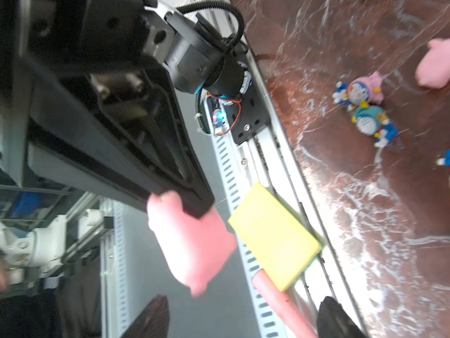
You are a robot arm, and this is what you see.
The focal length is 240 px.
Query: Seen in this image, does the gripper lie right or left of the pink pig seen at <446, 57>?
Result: left
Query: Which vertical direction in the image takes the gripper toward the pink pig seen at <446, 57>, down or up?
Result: up
